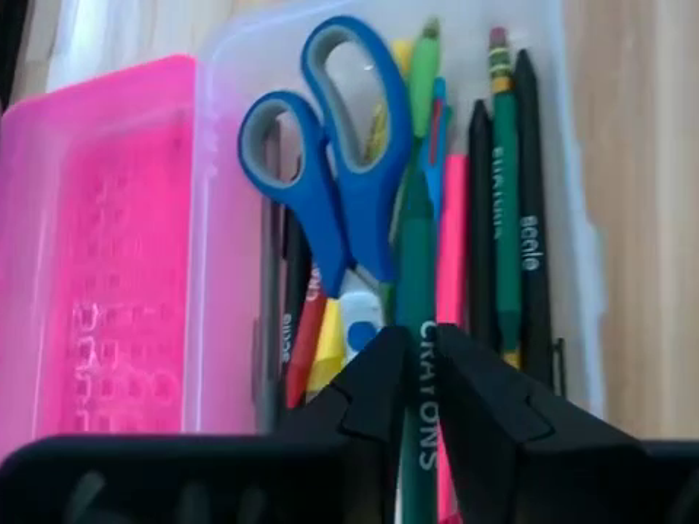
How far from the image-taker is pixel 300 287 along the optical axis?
175mm

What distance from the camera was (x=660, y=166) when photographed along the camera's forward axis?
148 millimetres

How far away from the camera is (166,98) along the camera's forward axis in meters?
0.224

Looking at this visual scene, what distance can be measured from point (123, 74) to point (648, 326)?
0.236 metres

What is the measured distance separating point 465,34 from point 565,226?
0.086 meters

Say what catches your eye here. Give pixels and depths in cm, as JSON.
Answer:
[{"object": "green crayon", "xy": [420, 415], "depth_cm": 9.5}]

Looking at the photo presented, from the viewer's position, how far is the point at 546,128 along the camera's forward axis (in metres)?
0.166

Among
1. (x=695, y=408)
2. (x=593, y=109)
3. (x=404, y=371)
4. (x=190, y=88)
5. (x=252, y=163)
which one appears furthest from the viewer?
(x=190, y=88)

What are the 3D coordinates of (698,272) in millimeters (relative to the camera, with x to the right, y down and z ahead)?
(109, 3, 139)

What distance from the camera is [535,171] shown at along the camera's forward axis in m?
0.150

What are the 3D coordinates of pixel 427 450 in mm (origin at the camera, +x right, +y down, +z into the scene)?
(16, 38, 94)

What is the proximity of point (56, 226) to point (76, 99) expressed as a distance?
0.216ft

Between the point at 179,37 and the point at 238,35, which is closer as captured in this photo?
the point at 238,35

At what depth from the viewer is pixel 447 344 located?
0.092 meters

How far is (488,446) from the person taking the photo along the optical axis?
0.214 ft

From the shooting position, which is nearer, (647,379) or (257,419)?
(647,379)

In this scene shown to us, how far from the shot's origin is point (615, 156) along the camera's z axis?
0.508 ft

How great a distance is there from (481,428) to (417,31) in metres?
0.152
